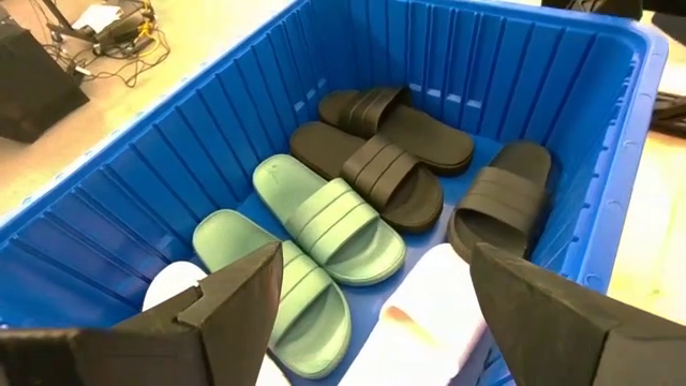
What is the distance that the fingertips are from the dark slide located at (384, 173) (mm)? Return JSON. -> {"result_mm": 352}
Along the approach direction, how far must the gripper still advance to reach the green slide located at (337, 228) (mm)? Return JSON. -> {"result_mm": 279}
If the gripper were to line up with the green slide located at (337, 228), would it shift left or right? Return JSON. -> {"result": "left"}
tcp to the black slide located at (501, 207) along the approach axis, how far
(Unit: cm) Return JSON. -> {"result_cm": 27.2}
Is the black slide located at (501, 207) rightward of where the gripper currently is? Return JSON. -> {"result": true}
